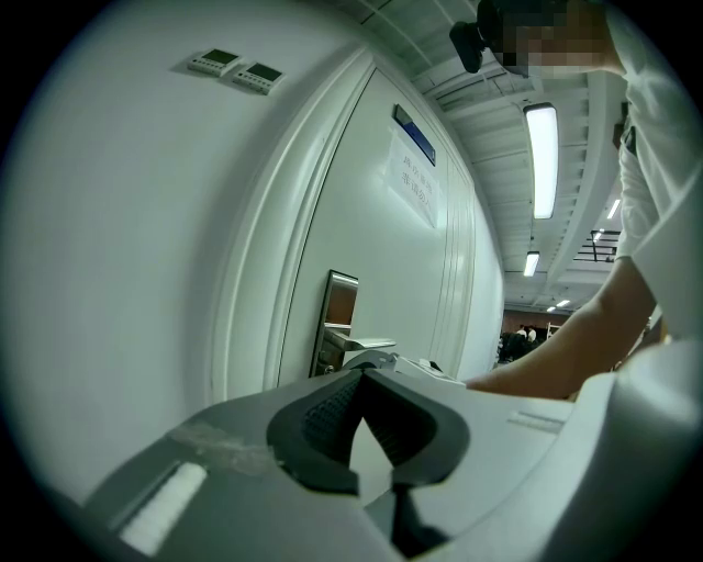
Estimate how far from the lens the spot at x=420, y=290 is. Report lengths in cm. 51.9
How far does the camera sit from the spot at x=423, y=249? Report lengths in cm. 52.4
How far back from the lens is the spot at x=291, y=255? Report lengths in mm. 261
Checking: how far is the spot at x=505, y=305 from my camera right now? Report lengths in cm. 346.1
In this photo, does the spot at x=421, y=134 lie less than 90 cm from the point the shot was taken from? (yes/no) Yes
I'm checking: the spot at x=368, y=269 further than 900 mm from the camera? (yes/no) No
